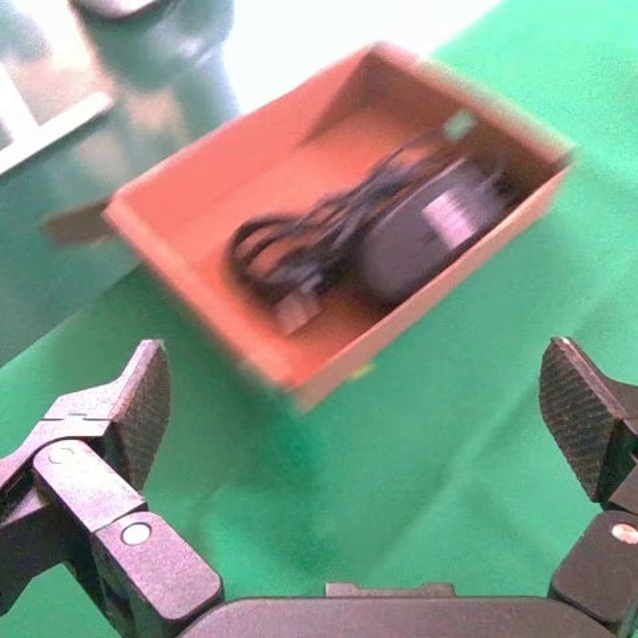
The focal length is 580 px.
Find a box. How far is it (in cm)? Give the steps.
Position in the image: (297, 152)
Edge pixels: (270, 102), (437, 300)
Apparent span = √((437 - 270)² + (300 - 102)²) = 259 px
Physical span ≈ 17.7 cm
Depth = focal length · physical span / apparent span = 580 · 17.7 / 259 = 39.6 cm
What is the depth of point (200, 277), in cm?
39.1
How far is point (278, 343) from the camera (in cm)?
36.5
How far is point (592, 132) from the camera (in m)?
0.44
